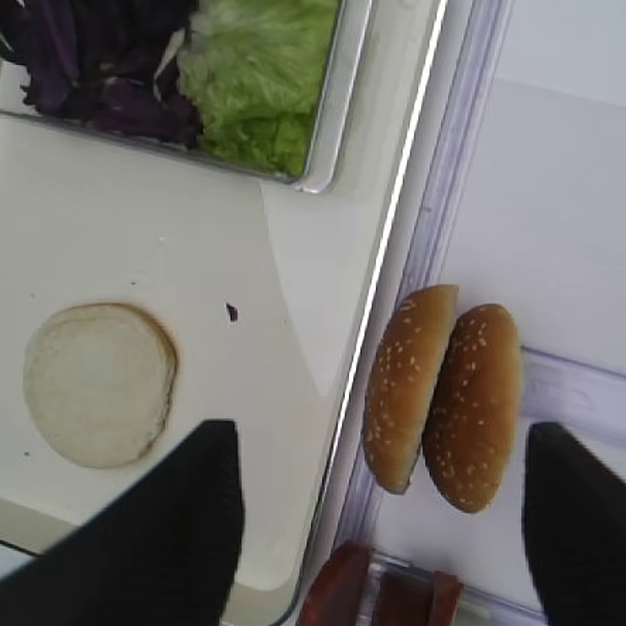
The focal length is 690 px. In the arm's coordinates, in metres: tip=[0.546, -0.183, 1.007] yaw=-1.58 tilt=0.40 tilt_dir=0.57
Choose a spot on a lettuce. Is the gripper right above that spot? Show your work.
Lettuce: pixel (253, 58)
Spot straight below the gripper: (469, 347)
Offset right in the image ≈ -0.109 m
Offset up in the image ≈ 0.131 m
Image right, in the arm's axes = (cos(yaw), sin(yaw)) = (cos(-1.58), sin(-1.58)) = (-0.009, -1.000)
Image up, in the arm's axes = (-sin(yaw), cos(yaw)) = (1.000, -0.009)
Move = offset right · image right + offset up · image up = -0.109 · (-0.009, -1.000) + 0.131 · (1.000, -0.009) = (0.132, 0.108) m
New position = tip + move = (0.546, -0.183) + (0.132, 0.108) = (0.678, -0.075) m
Distance to move = √(0.132² + 0.108²) = 0.171 m
Lined up (within 0.02 m)? 0.171 ≥ 0.02, so no
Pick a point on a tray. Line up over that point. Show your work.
Tray: pixel (51, 219)
Spot straight below the gripper: (469, 347)
Offset right in the image ≈ -0.243 m
Offset up in the image ≈ 0.055 m
Image right, in the arm's axes = (cos(yaw), sin(yaw)) = (cos(-1.58), sin(-1.58)) = (-0.009, -1.000)
Image up, in the arm's axes = (-sin(yaw), cos(yaw)) = (1.000, -0.009)
Move = offset right · image right + offset up · image up = -0.243 · (-0.009, -1.000) + 0.055 · (1.000, -0.009) = (0.057, 0.243) m
New position = tip + move = (0.546, -0.183) + (0.057, 0.243) = (0.603, 0.060) m
Distance to move = √(0.057² + 0.243²) = 0.250 m
Lined up before moving (within 0.02 m)? 0.250 ≥ 0.02, so no
